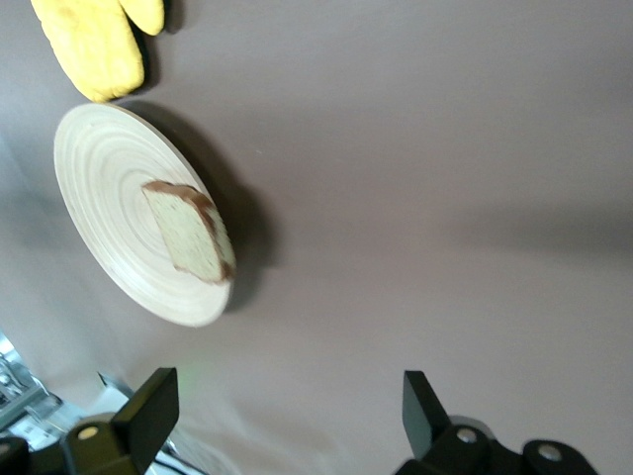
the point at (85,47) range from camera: 36.7 centimeters
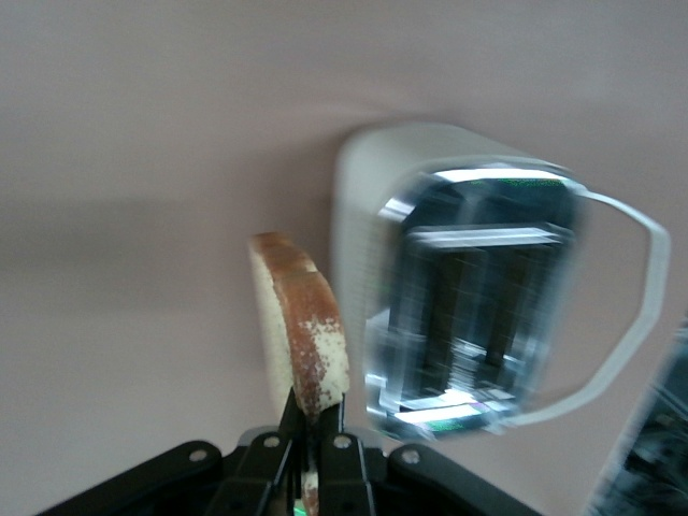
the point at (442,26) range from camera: 38.5 centimeters
